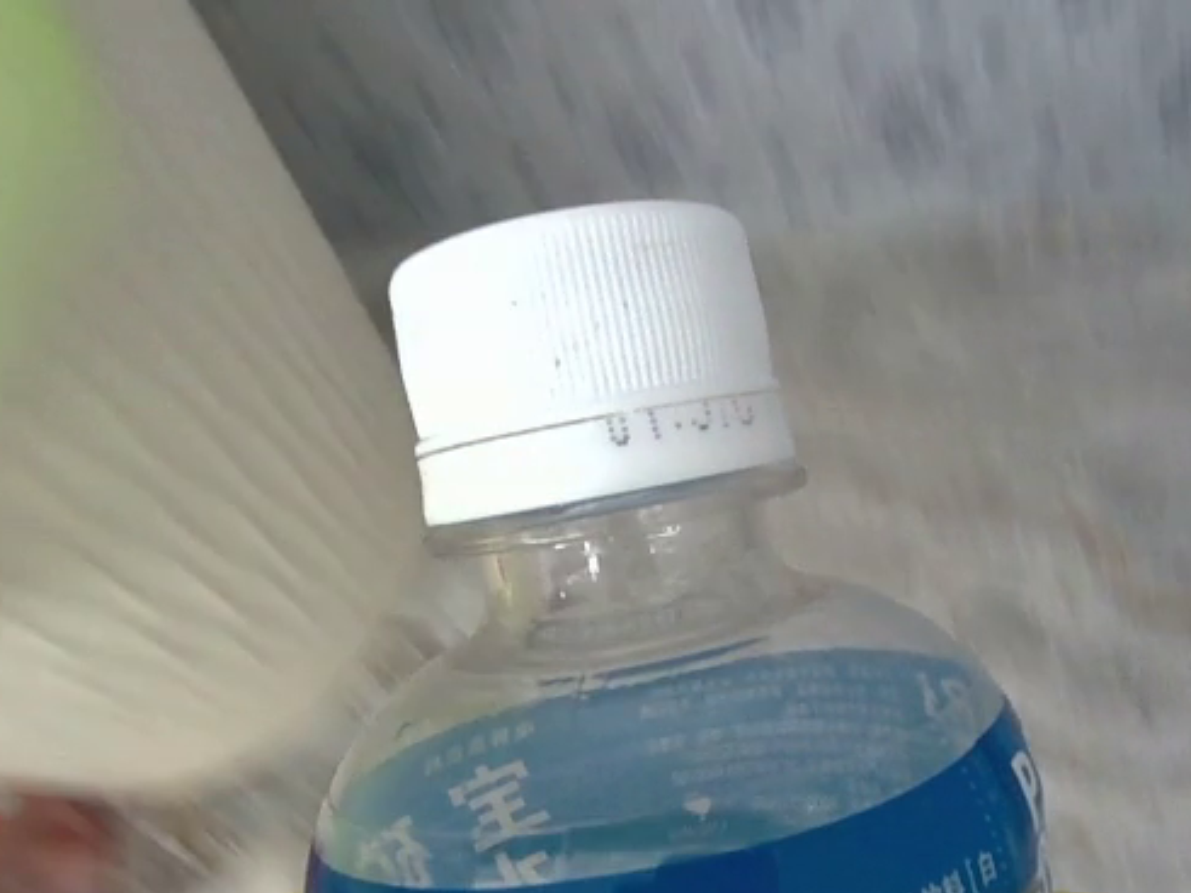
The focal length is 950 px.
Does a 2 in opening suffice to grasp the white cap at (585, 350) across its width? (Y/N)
Y
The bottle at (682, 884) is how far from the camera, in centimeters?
5.8
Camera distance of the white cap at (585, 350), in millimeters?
75
